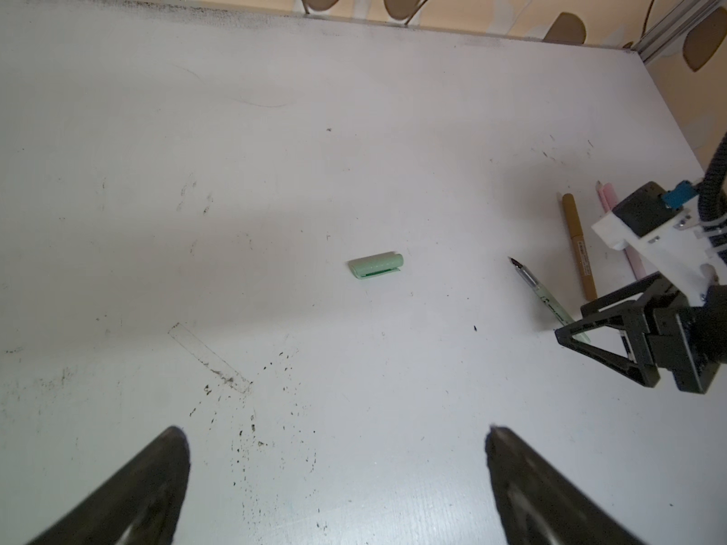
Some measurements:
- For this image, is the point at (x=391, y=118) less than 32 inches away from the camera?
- Yes.
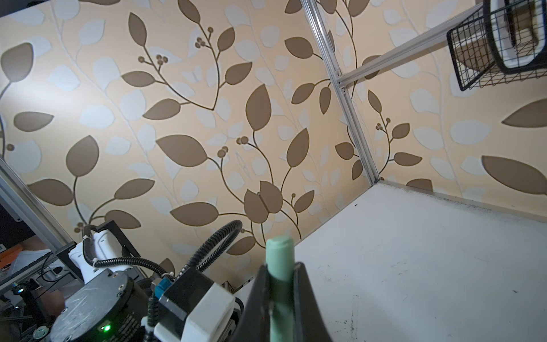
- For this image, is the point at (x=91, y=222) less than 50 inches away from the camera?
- Yes.
